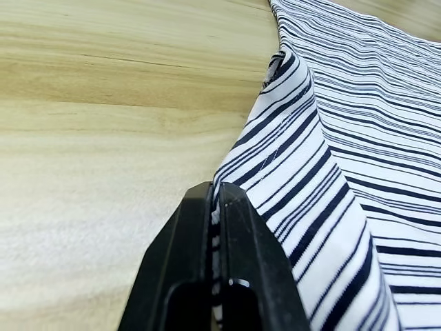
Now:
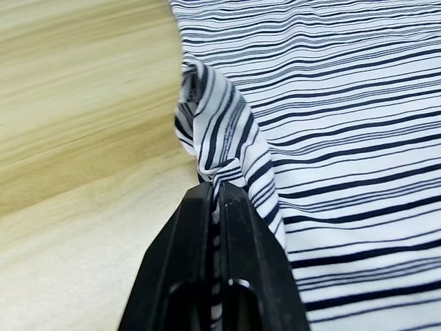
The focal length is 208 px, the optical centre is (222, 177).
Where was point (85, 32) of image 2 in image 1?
out of view
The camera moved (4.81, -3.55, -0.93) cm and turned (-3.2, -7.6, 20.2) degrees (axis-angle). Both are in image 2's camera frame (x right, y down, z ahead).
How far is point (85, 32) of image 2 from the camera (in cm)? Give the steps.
In image 1: out of view, so can't triangulate
Estimated depth ≈ 20.3 cm
